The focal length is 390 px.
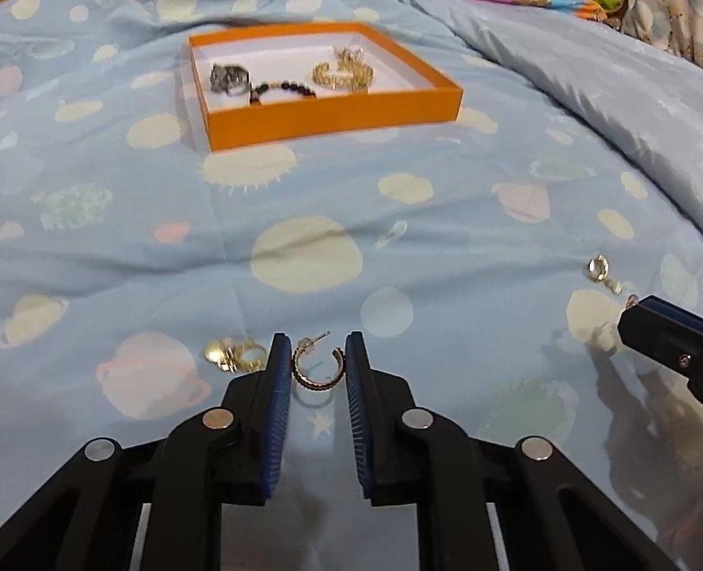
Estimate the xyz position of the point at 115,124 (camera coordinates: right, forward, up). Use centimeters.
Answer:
(-18.9, 25.7, 12.6)

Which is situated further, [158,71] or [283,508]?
[158,71]

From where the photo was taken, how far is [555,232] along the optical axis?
0.225 metres

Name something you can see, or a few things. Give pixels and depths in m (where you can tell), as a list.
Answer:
- orange tray (336, 122): 0.263 m
- gold hoop earring (315, 372)

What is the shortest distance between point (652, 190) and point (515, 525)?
364mm

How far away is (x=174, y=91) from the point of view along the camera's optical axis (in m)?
0.294

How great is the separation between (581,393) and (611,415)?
0.070 ft

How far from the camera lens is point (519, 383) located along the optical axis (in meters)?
0.162

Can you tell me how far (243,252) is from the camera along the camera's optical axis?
190 millimetres

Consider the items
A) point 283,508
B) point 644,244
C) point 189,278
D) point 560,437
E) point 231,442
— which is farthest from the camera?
point 644,244

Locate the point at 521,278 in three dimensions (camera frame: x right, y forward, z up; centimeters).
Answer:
(9.1, 19.9, 0.2)

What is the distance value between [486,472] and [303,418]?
0.089 meters

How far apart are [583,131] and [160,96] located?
416 mm

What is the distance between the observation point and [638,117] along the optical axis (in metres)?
0.319

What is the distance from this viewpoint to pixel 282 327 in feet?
0.555

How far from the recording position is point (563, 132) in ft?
1.064

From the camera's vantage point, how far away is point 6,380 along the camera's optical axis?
127 millimetres

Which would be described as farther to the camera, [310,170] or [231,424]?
[310,170]
